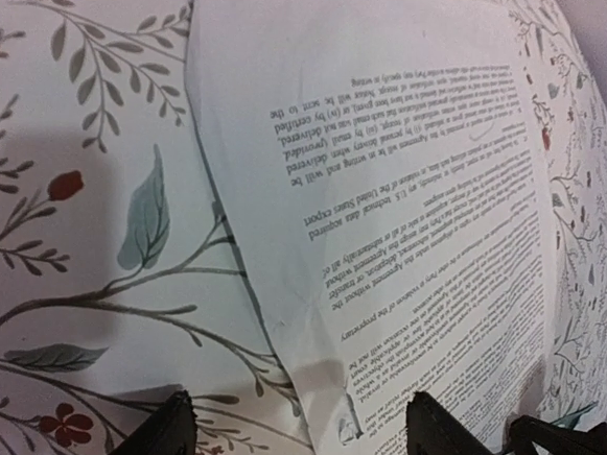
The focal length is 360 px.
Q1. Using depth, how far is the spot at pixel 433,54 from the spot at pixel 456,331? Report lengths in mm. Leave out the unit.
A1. 128

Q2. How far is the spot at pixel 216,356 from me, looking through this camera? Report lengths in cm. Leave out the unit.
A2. 9.8

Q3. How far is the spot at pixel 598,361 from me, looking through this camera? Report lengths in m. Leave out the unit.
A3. 0.347

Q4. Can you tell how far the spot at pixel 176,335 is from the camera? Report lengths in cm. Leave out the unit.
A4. 9.2

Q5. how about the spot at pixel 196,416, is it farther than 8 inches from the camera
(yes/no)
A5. No

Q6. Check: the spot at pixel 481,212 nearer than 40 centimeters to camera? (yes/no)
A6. Yes

